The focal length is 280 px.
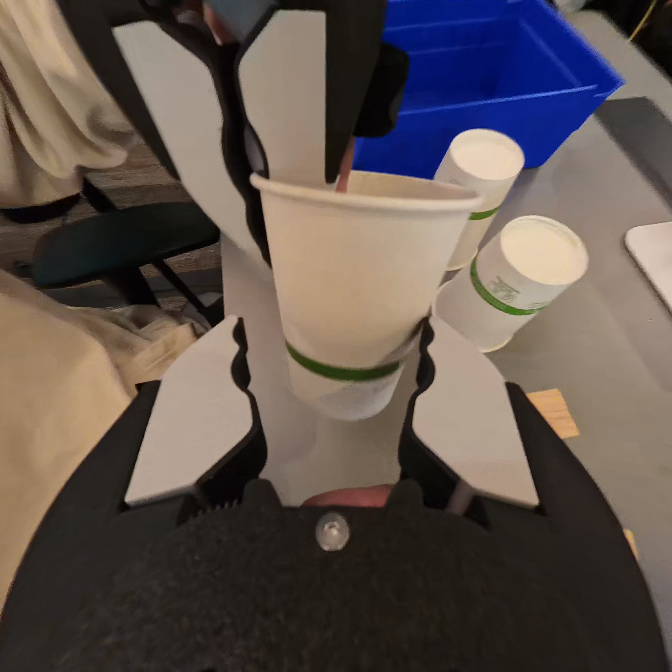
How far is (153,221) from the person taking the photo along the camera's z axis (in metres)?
0.378

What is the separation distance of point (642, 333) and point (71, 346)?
0.605 metres

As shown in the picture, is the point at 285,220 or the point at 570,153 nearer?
the point at 285,220

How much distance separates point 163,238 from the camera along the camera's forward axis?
36.9 centimetres

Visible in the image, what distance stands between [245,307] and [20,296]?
0.212m

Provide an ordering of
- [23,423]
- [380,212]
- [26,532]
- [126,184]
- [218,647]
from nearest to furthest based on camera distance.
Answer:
[218,647], [380,212], [26,532], [23,423], [126,184]

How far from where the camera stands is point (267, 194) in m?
0.092

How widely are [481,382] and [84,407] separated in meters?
0.352

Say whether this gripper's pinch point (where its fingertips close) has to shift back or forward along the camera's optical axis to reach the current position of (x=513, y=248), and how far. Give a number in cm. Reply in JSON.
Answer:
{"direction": "forward", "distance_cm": 6.2}

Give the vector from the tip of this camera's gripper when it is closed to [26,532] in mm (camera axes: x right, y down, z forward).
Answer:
(-249, 168, 85)

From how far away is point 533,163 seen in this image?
0.384 metres

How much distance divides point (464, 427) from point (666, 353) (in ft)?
1.261

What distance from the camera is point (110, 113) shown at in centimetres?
23.6

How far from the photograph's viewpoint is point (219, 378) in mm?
87

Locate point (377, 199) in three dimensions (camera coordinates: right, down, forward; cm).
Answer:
(1.2, -3.8, 7.8)

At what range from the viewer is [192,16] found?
0.091 meters

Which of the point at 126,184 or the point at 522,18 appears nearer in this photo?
the point at 522,18

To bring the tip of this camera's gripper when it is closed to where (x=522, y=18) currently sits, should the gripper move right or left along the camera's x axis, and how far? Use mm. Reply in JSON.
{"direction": "right", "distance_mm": 253}

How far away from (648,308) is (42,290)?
165.1cm

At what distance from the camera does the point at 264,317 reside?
29.8cm

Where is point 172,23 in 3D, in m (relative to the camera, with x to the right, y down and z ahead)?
(-0.047, -0.090, 0.081)

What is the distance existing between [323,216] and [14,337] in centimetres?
33.4

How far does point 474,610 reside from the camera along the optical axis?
4.1cm

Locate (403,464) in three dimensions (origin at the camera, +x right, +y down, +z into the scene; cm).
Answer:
(1.8, 3.5, 7.6)

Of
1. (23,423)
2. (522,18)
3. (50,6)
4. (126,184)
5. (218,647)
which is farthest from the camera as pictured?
(126,184)

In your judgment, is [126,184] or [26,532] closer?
[26,532]

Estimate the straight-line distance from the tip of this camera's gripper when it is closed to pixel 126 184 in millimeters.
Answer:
1678
